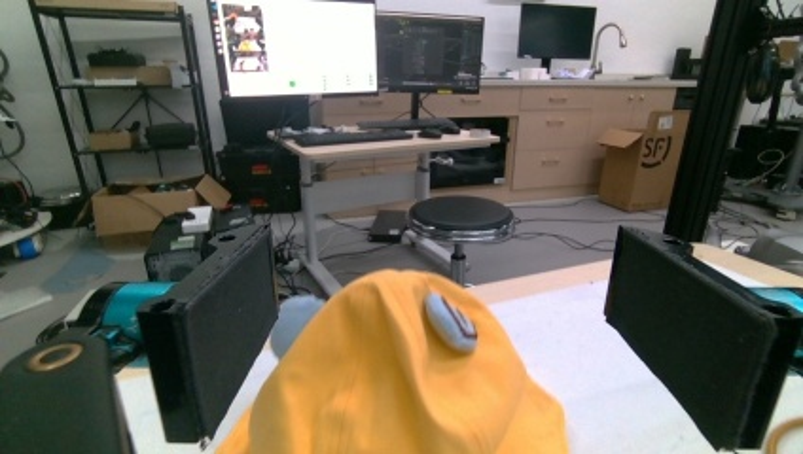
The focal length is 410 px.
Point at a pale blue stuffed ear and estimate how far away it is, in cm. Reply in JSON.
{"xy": [300, 307], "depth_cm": 25.3}
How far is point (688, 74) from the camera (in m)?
3.431
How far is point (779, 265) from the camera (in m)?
1.543
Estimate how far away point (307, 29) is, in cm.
152.6
